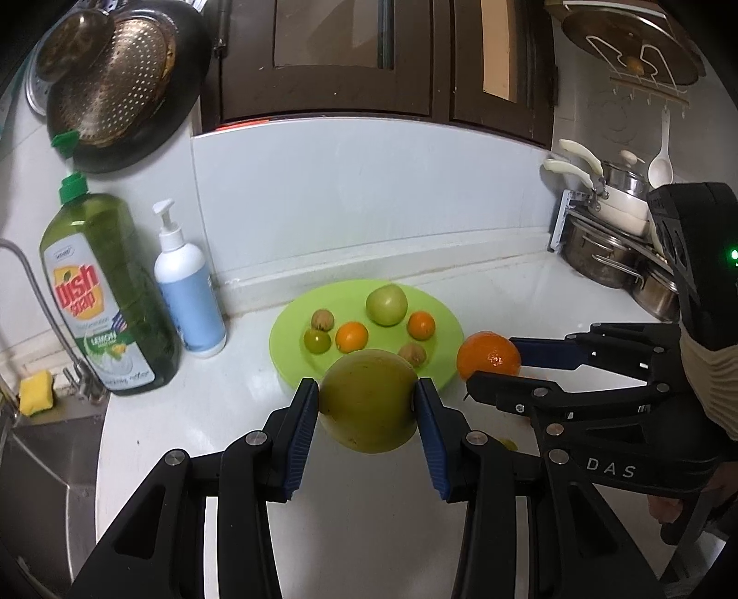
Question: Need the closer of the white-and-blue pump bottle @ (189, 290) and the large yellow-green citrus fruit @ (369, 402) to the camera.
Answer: the large yellow-green citrus fruit

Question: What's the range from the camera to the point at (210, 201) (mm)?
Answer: 285 mm

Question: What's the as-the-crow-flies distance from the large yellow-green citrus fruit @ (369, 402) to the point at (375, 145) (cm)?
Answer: 34.3 cm

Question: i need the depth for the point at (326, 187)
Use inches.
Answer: 13.4 in

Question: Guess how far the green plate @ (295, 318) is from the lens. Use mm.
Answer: 337 mm

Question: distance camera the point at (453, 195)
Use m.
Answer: 0.423 m

